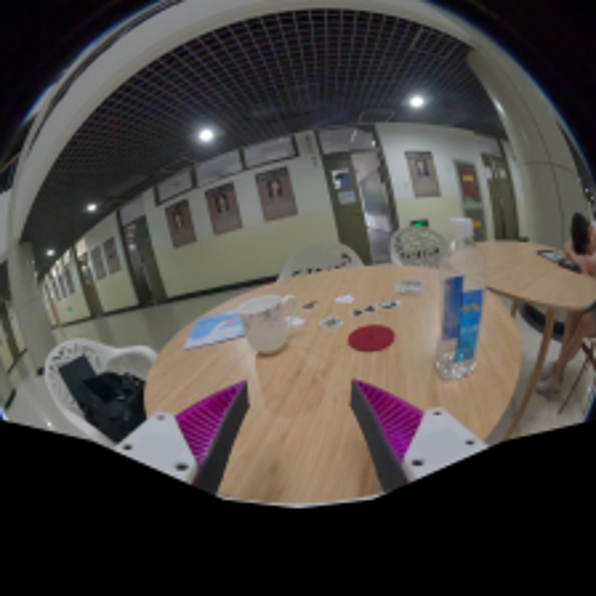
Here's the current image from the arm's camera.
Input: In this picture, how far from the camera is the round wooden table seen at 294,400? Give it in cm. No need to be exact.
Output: about 31 cm
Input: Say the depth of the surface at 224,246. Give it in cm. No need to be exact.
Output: about 383 cm
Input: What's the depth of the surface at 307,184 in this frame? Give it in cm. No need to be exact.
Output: about 343 cm
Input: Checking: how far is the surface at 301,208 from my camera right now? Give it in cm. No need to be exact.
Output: about 357 cm
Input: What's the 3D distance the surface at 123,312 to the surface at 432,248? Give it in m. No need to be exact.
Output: about 6.00 m
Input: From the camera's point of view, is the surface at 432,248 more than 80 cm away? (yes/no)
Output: yes
